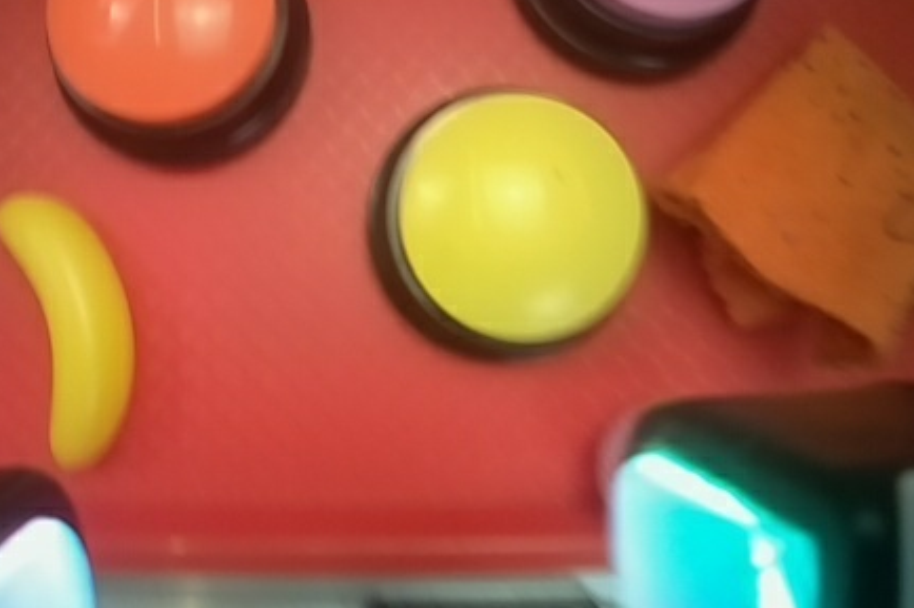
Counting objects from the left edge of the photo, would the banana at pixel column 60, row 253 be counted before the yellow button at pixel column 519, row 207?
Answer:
yes
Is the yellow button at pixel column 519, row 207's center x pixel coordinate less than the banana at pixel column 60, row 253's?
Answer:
no
